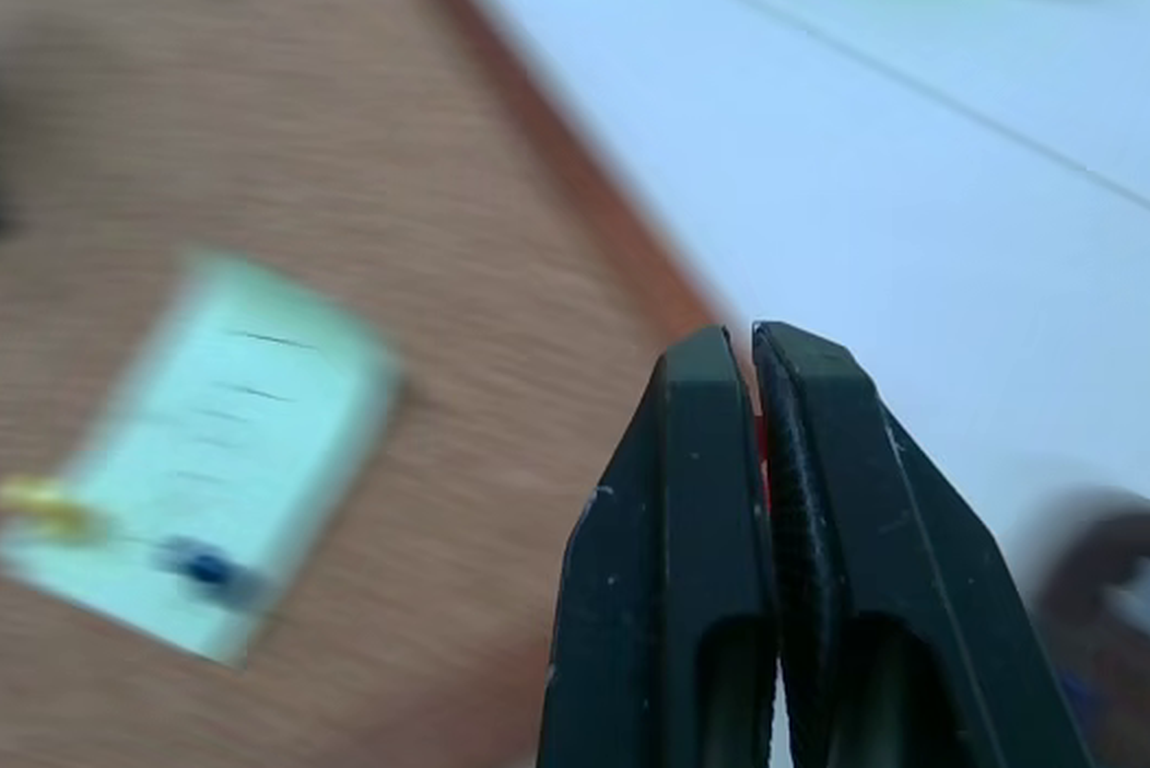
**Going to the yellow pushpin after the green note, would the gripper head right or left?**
left

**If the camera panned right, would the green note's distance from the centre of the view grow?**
yes

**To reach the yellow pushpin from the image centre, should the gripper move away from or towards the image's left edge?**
towards

